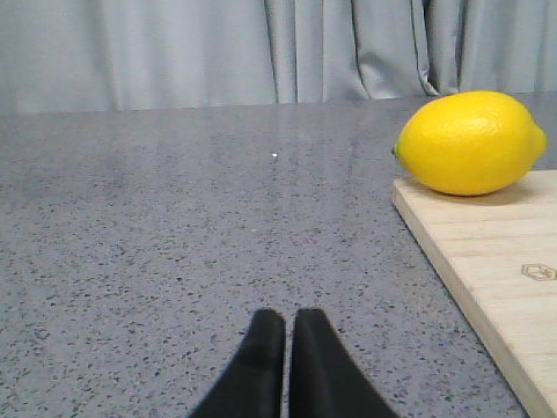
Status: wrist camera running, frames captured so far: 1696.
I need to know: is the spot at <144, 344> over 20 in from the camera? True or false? False.
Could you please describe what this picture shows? A bright yellow lemon sits on the far end of a light wooden board on a speckled grey surface, with a pale curtain-like backdrop behind and a dark gripper part at the bottom edge.
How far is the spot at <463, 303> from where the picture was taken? Approximately 11.0 in.
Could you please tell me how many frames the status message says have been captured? 1696 frames
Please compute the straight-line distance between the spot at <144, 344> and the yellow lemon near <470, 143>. Approximately 8.4 in.
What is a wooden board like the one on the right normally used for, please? It is normally used for cutting and preparing food.
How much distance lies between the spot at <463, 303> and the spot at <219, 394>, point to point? Approximately 8.7 in.
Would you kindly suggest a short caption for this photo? Lemon on a wooden board
